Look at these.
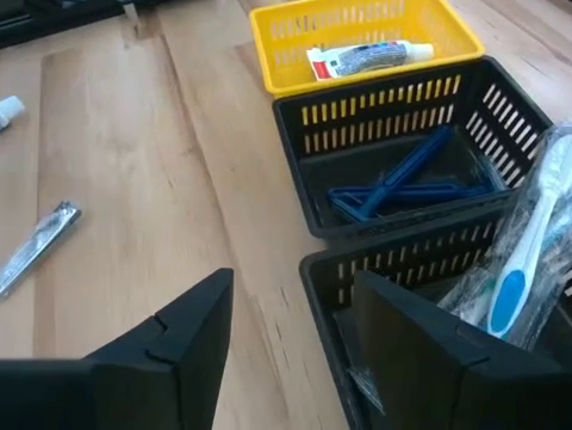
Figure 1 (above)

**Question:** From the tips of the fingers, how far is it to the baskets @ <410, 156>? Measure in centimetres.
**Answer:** about 19.6cm

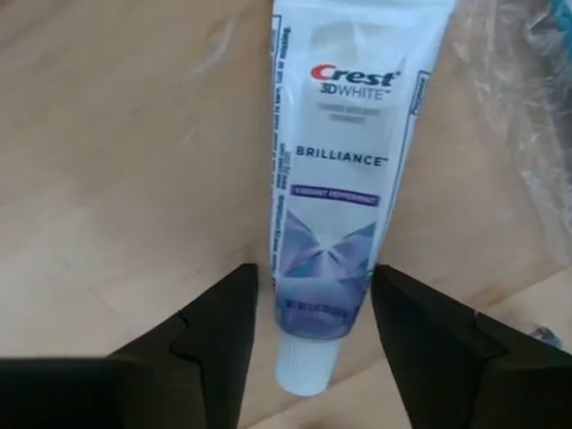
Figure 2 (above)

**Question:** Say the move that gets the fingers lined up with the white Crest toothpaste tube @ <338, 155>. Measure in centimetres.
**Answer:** 0.2cm to the right and 4.0cm up

